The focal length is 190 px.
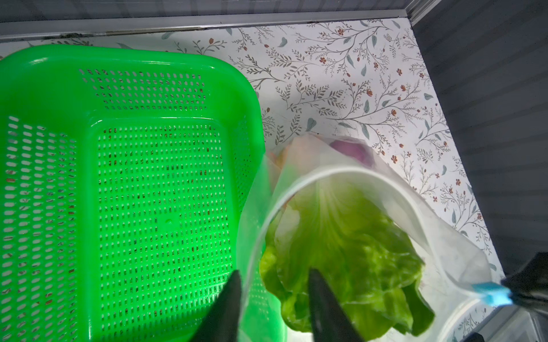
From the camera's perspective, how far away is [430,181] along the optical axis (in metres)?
0.448

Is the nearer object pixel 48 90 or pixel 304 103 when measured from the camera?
pixel 48 90

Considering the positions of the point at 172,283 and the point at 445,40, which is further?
the point at 445,40

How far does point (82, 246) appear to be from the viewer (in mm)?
245

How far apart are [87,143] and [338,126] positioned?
0.416m

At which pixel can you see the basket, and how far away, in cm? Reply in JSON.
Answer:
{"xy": [118, 56], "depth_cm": 21.2}

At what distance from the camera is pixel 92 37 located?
0.296 metres

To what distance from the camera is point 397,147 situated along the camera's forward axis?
0.435 m

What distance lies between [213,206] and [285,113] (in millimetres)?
206

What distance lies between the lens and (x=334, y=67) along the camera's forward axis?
1.373 ft

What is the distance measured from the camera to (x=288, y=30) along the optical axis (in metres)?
0.399

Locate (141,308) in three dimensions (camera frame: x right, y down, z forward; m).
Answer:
(-0.178, 0.174, 0.259)

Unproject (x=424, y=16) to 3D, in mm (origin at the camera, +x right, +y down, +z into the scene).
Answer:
(426, -409, 542)

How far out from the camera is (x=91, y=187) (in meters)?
0.261

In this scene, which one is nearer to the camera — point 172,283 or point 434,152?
point 172,283

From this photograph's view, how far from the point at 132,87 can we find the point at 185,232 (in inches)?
7.79

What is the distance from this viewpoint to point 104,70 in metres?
0.218

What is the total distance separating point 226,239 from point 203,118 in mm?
187
